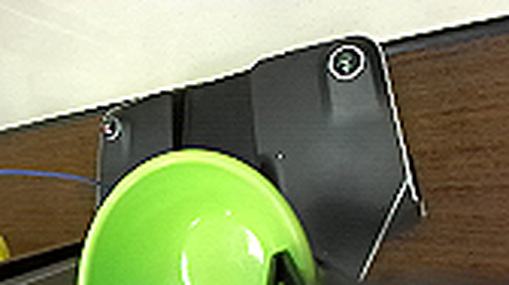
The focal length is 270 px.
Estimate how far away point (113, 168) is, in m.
0.65
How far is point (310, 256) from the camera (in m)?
0.14
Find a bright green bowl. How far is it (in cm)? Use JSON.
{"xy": [198, 228], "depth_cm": 18.9}
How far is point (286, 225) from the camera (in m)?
0.16
